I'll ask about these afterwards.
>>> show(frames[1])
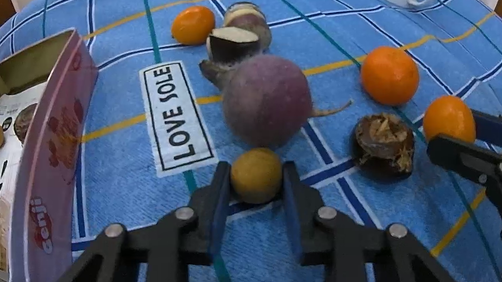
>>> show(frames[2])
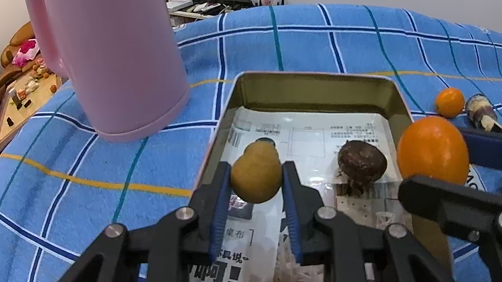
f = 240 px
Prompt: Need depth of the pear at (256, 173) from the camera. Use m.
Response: 0.105 m

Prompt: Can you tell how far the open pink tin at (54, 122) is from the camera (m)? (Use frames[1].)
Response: 0.108 m

